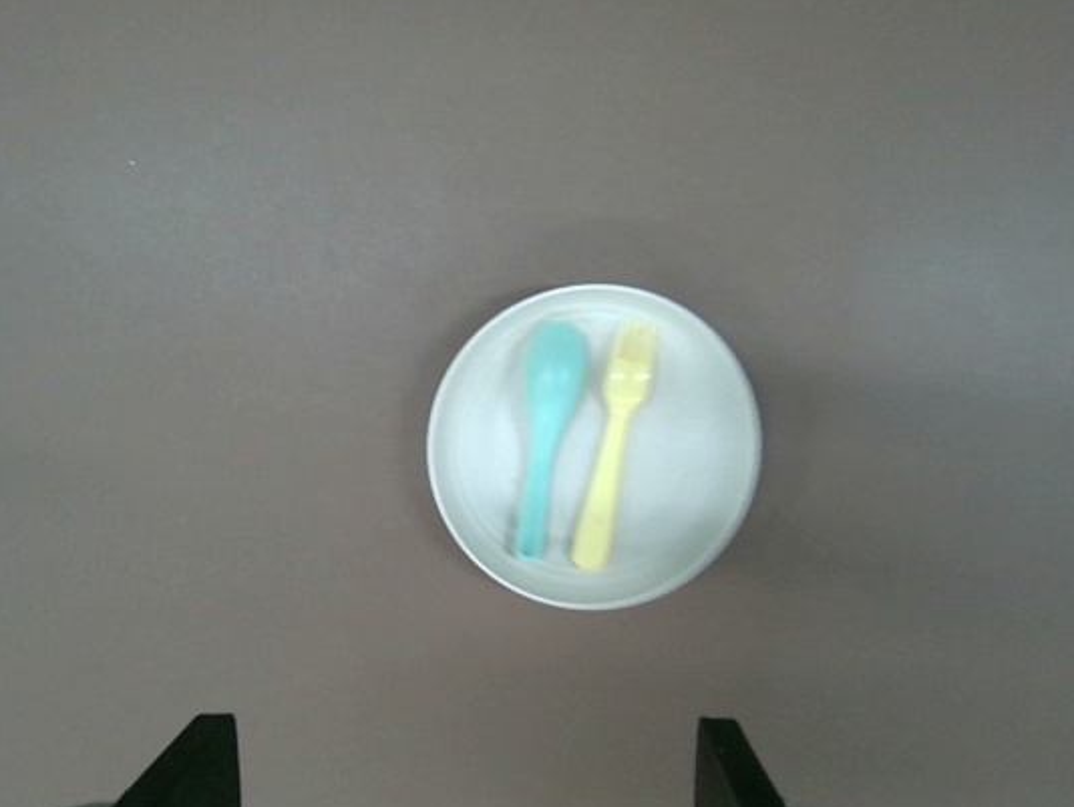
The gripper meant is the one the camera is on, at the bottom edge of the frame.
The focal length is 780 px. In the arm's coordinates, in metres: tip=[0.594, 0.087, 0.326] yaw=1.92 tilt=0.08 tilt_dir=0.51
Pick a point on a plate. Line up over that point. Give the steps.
Plate: at (690, 445)
Going straight down, the gripper lands at: (493, 486)
Error right in the image ≈ 0.121 m
Error up in the image ≈ 0.023 m
Image right, in the arm's axes = (cos(yaw), sin(yaw)) = (cos(1.92), sin(1.92)) = (-0.342, 0.940)
Image up, in the arm's axes = (-sin(yaw), cos(yaw)) = (-0.940, -0.342)
Move = error right * image right + error up * image up = 0.121 * (-0.342, 0.940) + 0.023 * (-0.940, -0.342) = (-0.063, 0.106) m
New position = tip + move = (0.594, 0.087) + (-0.063, 0.106) = (0.531, 0.193) m
Length of the move = sqrt((-0.063)^2 + 0.106^2) = 0.123 m
Already lined up (within 0.02 m)? 0.123 >= 0.02, so no
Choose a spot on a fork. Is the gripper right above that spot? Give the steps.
Fork: at (610, 449)
Going straight down, the gripper lands at: (493, 486)
Error right in the image ≈ 0.072 m
Error up in the image ≈ 0.022 m
Image right, in the arm's axes = (cos(yaw), sin(yaw)) = (cos(1.92), sin(1.92)) = (-0.342, 0.940)
Image up, in the arm's axes = (-sin(yaw), cos(yaw)) = (-0.940, -0.342)
Move = error right * image right + error up * image up = 0.072 * (-0.342, 0.940) + 0.022 * (-0.940, -0.342) = (-0.045, 0.060) m
New position = tip + move = (0.594, 0.087) + (-0.045, 0.060) = (0.549, 0.147) m
Length of the move = sqrt((-0.045)^2 + 0.060^2) = 0.075 m
Lined up (within 0.02 m)? 0.075 >= 0.02, so no
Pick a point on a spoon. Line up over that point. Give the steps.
Spoon: at (546, 437)
Going straight down, the gripper lands at: (493, 486)
Error right in the image ≈ 0.032 m
Error up in the image ≈ 0.031 m
Image right, in the arm's axes = (cos(yaw), sin(yaw)) = (cos(1.92), sin(1.92)) = (-0.342, 0.940)
Image up, in the arm's axes = (-sin(yaw), cos(yaw)) = (-0.940, -0.342)
Move = error right * image right + error up * image up = 0.032 * (-0.342, 0.940) + 0.031 * (-0.940, -0.342) = (-0.040, 0.019) m
New position = tip + move = (0.594, 0.087) + (-0.040, 0.019) = (0.554, 0.106) m
Length of the move = sqrt((-0.040)^2 + 0.019^2) = 0.044 m
Already lined up (within 0.02 m)? 0.044 >= 0.02, so no
